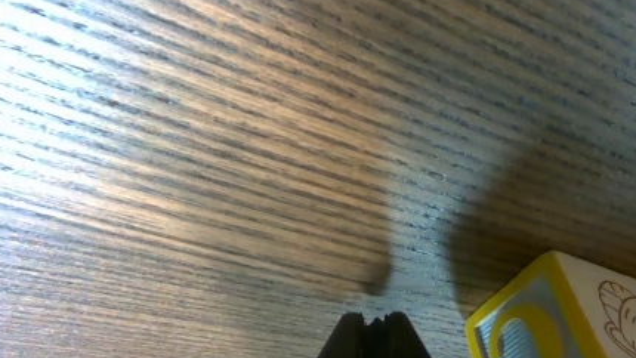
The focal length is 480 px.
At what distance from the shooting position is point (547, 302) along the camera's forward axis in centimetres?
8.6

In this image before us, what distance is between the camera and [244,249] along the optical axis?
3.63 inches

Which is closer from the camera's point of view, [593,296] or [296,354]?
[593,296]

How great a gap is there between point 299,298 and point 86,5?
0.066 meters

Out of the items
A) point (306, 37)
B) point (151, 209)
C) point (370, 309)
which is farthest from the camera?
point (370, 309)

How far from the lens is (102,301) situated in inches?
4.01

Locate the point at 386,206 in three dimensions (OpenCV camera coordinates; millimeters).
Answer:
(12, 5, 85)

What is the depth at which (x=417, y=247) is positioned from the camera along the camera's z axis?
0.093 m

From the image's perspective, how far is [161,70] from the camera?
68 millimetres

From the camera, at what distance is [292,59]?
0.220ft

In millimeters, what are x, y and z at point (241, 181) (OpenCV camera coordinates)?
(-12, 0, 82)

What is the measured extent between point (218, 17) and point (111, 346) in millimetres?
82

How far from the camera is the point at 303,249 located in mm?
92

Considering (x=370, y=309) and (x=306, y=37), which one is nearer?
(x=306, y=37)

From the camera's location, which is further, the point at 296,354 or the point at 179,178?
the point at 296,354

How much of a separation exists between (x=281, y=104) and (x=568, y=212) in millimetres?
58

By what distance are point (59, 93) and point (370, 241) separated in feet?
0.182

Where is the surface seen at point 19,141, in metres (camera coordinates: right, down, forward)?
(-0.043, -0.006, 0.076)

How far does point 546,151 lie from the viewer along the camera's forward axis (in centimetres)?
7.7

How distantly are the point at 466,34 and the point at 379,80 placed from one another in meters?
0.014

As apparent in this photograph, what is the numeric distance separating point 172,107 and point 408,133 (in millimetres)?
35

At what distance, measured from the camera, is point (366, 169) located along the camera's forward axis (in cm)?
8.0

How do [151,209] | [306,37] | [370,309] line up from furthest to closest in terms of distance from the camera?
[370,309], [151,209], [306,37]
